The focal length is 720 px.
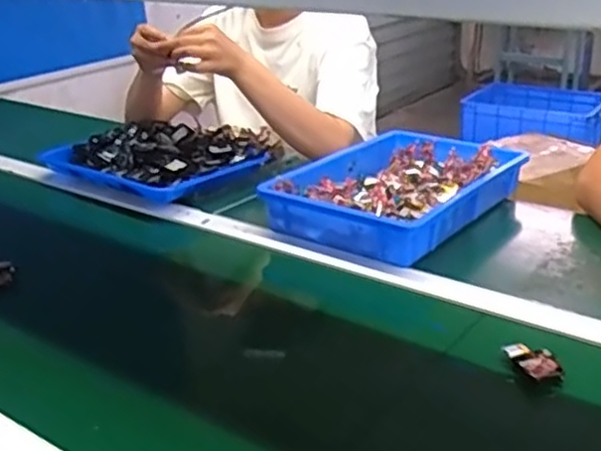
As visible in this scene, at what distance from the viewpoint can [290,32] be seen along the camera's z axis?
1.265m

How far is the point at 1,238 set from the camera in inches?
48.13

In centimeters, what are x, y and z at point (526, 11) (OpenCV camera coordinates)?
(7.9, -7.5, 25.0)

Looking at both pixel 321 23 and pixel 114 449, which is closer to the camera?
pixel 114 449

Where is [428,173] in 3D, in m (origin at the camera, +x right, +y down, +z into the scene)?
(0.189, -0.077, 1.060)

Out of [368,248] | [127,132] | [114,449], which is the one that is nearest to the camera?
[114,449]

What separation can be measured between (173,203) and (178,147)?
5.95 inches

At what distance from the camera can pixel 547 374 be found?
2.112ft

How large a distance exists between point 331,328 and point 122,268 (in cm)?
42.7

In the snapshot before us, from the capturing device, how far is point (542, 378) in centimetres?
64.0

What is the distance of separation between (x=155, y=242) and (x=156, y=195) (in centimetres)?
13.0

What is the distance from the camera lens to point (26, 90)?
2.235 meters

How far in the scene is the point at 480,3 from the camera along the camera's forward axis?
26.0 centimetres

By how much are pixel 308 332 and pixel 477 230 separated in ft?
1.757

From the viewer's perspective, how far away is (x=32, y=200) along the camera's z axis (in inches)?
45.13

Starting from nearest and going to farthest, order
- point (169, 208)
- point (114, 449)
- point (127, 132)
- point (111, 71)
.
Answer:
point (114, 449) → point (169, 208) → point (127, 132) → point (111, 71)

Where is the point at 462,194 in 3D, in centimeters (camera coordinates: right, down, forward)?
(20.6, -4.0, 91.3)

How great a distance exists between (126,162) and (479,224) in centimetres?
55.3

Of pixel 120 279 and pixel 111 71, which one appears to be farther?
pixel 111 71

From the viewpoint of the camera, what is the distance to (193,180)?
1048 mm

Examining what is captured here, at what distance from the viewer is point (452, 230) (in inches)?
35.78

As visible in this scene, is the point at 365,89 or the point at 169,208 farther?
the point at 365,89

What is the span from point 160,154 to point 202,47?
17.3 centimetres
